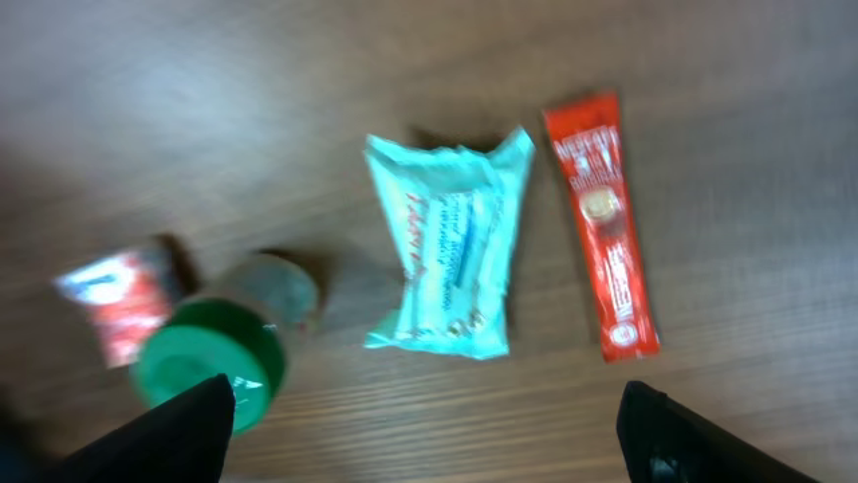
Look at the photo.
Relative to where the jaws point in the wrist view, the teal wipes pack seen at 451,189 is 8 mm up.
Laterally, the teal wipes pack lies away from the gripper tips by 11 mm to the right.
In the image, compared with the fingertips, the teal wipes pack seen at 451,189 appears higher.
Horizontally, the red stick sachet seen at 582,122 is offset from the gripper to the right.
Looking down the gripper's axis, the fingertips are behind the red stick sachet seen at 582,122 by 148 mm.
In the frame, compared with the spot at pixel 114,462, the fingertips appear higher.
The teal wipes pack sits 204 mm from the camera.
